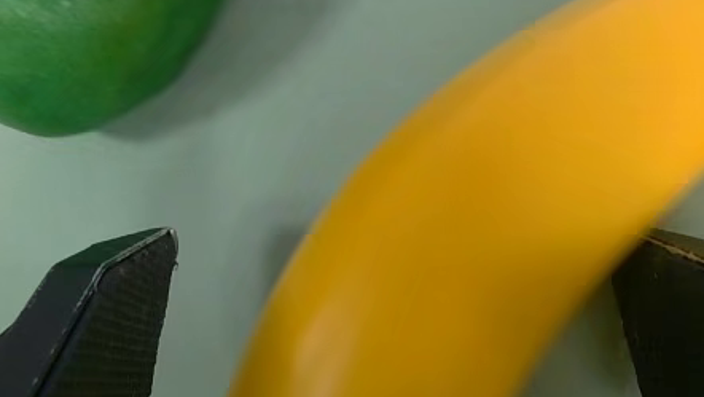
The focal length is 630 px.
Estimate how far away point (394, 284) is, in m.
0.08
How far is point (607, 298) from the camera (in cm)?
9.5
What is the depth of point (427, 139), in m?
0.08
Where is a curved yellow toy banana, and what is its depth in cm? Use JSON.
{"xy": [411, 319], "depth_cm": 7.6}
